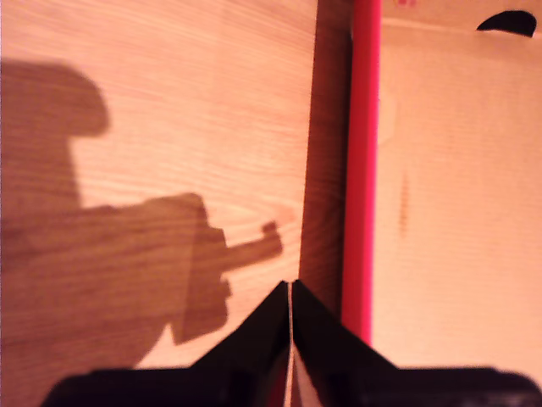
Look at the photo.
Please report the distance between the lens and the spot at (314, 301). No need to be exact.
Answer:
Maybe 0.11 metres.
What depth would a depth sensor at the camera report for the spot at (273, 52)? No need to be exact.
Answer:
0.23 metres or so.
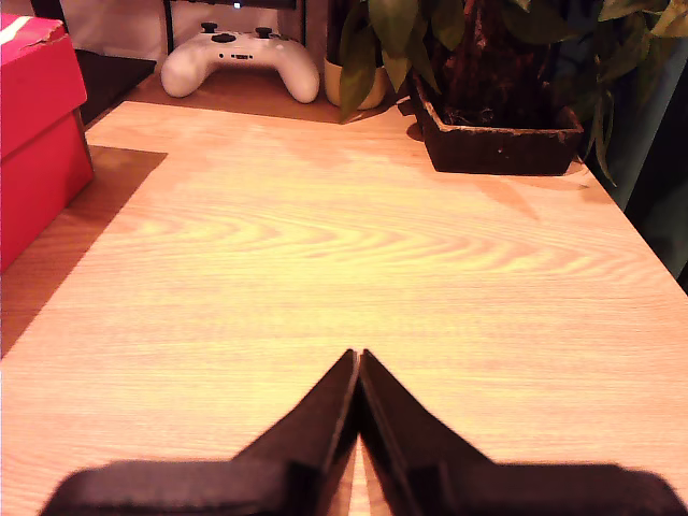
Please report the distance between the lens and the spot at (130, 116). No need to be exact.
Answer:
Maybe 0.46 metres.
What depth would a depth sensor at the camera report for the spot at (499, 378)? No need to be exact.
Answer:
0.25 metres or so.
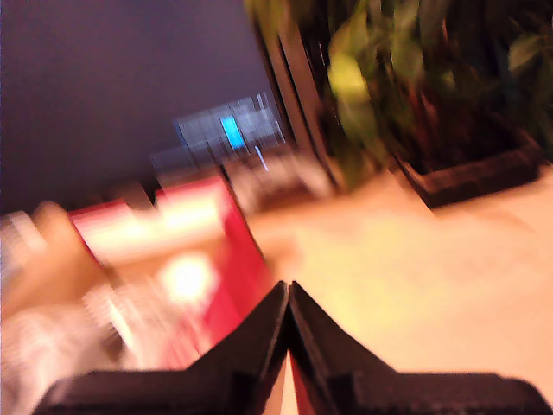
Please report the distance between the lens and the spot at (340, 132). No need to be exact.
Answer:
Maybe 0.50 metres.
What depth would a depth sensor at the camera report for the spot at (49, 108)? No need to be exact.
Answer:
0.49 metres or so.
